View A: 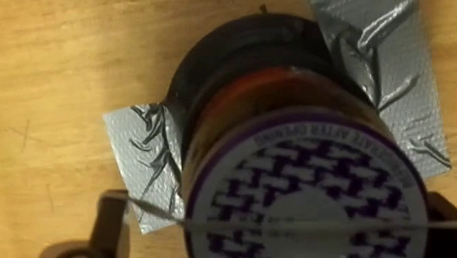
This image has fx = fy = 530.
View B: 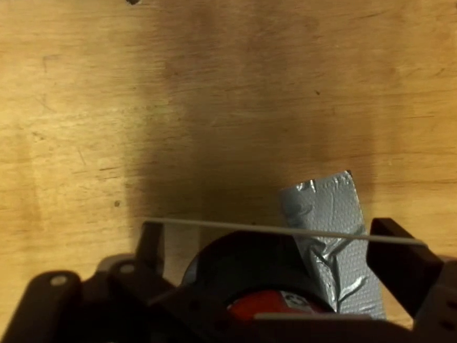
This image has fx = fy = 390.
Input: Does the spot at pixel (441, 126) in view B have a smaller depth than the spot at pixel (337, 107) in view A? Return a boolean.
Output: False
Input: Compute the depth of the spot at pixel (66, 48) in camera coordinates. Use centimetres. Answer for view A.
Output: 27 cm
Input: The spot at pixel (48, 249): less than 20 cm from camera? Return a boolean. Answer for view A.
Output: False
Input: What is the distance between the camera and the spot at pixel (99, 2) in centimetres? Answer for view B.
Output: 24 cm
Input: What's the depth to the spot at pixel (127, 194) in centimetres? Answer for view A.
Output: 29 cm
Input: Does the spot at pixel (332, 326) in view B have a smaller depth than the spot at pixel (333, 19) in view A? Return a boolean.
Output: True
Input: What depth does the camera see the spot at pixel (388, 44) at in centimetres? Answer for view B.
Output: 26 cm
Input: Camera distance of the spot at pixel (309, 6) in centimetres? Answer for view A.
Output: 26 cm
